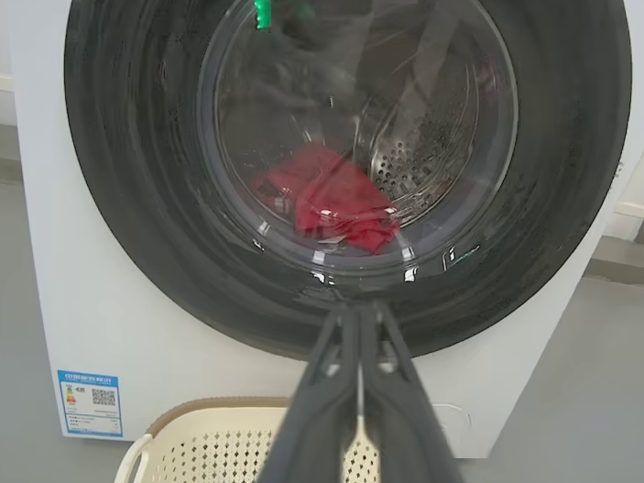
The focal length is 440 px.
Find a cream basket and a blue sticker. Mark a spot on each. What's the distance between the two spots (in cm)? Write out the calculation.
Cream basket: pixel (201, 450), depth ≈ 48.2 cm
Blue sticker: pixel (91, 393), depth ≈ 46.8 cm
Gap across the image ≈ 13.2 cm
Depth gap = 48.2 - 46.8 = 1.4 cm
Total distance = √(gap across the image² + depth gap²) = √(13.2² + 1.4²) = 13.3 cm
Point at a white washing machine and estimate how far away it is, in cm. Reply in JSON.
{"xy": [449, 79], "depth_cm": 41.2}
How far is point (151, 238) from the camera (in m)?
0.38
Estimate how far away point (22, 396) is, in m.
0.54
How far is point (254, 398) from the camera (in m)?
0.49
